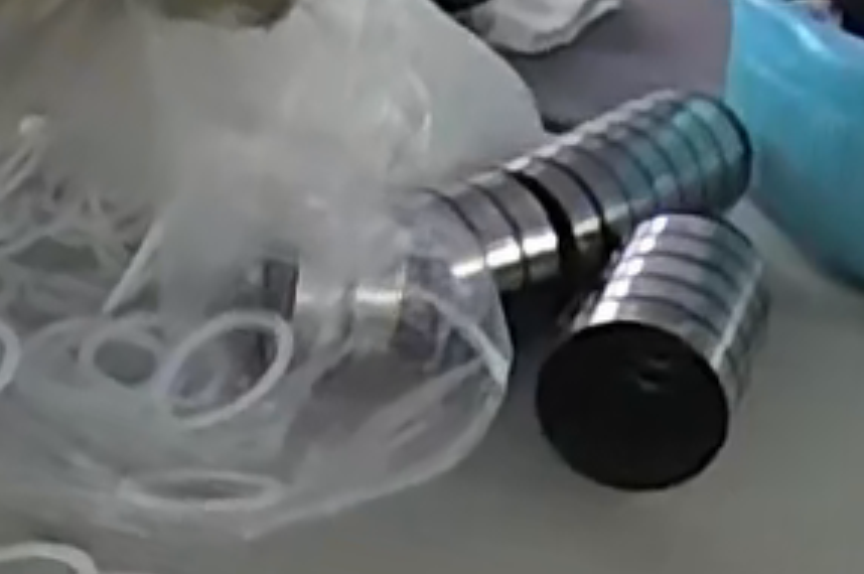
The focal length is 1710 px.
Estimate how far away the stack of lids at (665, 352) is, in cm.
65.0
